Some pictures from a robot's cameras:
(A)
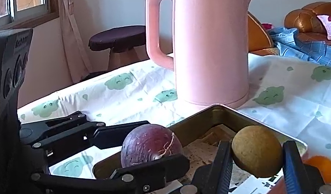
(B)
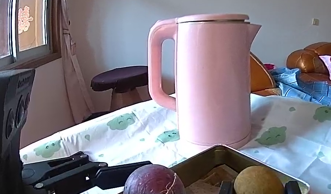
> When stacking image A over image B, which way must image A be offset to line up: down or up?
down
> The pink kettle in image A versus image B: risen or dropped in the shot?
risen
